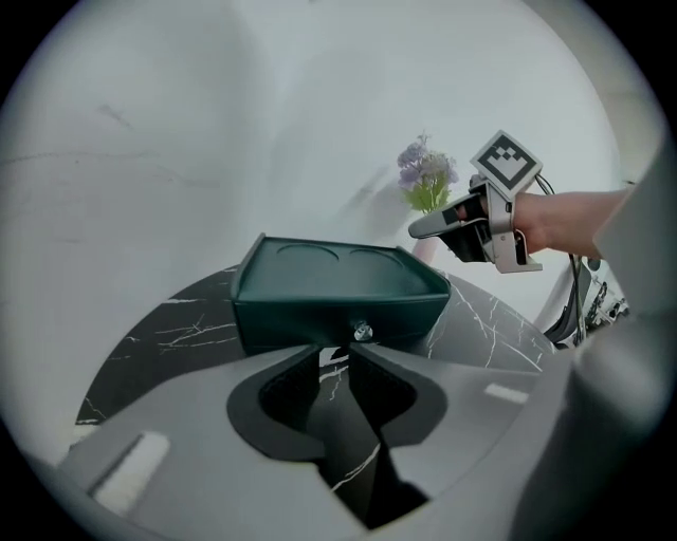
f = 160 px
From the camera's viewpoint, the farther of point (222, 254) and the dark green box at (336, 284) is point (222, 254).
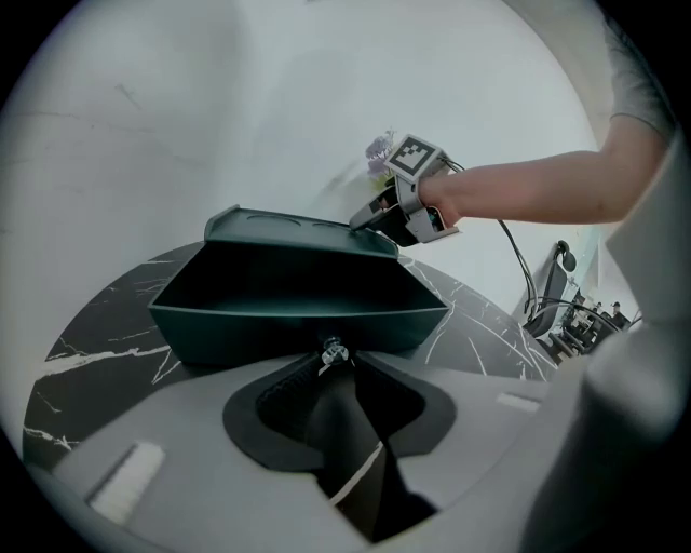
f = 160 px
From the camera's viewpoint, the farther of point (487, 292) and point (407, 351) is point (487, 292).
